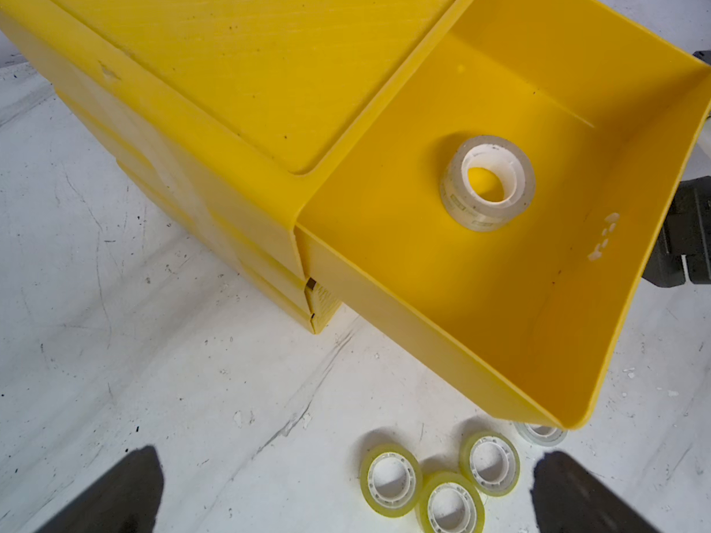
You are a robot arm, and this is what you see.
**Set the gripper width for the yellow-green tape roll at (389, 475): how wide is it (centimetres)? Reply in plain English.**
Close to 5 centimetres.

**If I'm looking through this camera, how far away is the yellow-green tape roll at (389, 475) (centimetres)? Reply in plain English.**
Somewhere near 31 centimetres.

